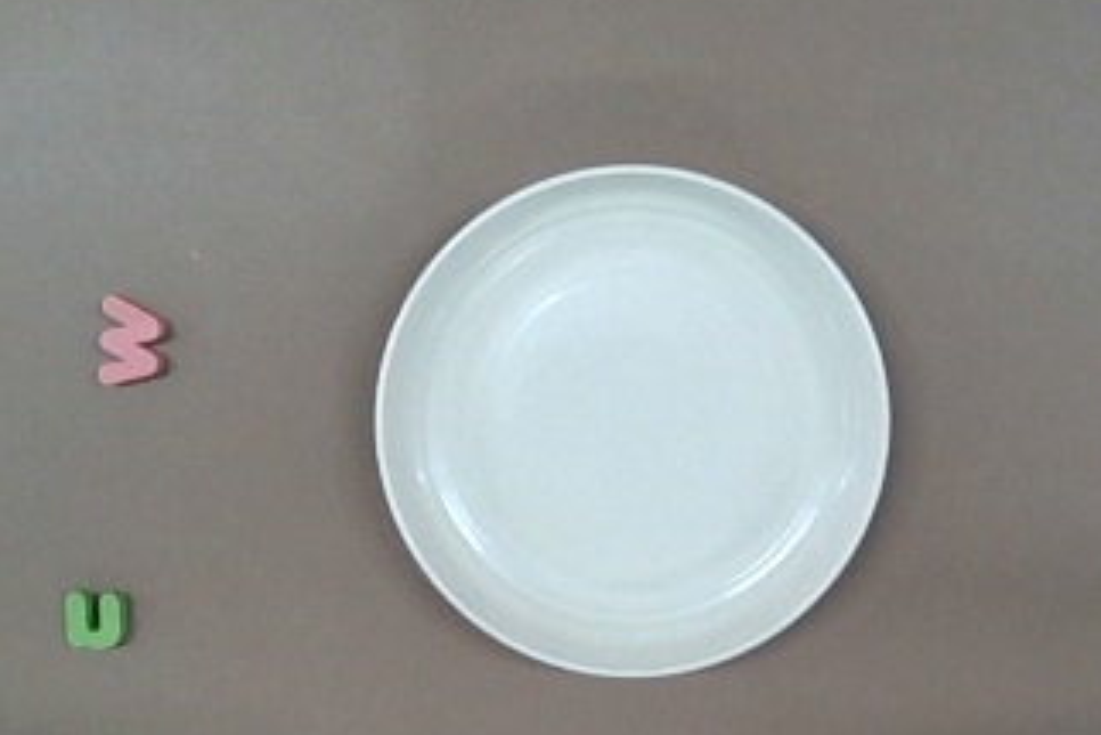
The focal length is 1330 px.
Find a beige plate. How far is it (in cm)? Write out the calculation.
Pixel: (637, 422)
Edge pixels: (374, 423), (890, 423)
Size in pixels = 890 − 374 = 516 px
True size ≈ 19.9 cm
Distance = focal length × true size ÷ size in pixels = 1330 × 19.9 ÷ 516 = 51.3 cm
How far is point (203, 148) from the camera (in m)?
0.520
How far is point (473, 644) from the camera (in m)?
0.555
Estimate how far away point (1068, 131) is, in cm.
50.7
